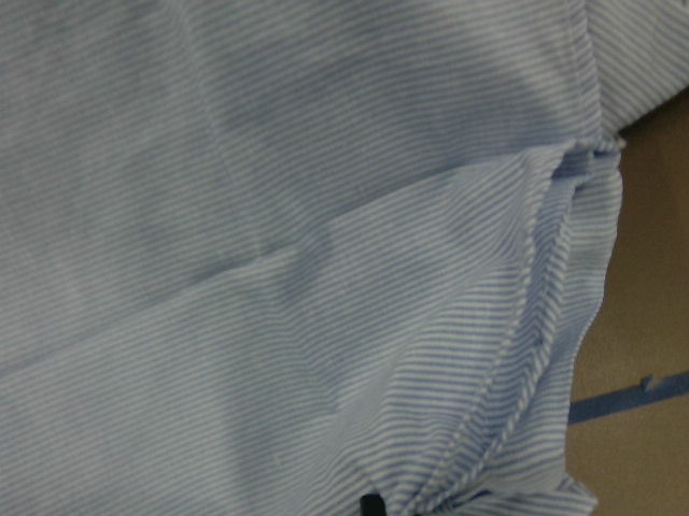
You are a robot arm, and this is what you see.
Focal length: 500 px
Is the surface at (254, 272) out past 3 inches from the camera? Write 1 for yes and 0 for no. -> 1
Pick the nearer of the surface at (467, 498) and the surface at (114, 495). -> surface at (467, 498)
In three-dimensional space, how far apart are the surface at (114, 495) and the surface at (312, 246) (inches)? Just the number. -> 4.8
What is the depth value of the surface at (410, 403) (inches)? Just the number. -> 6.0
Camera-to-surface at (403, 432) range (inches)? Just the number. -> 5.8
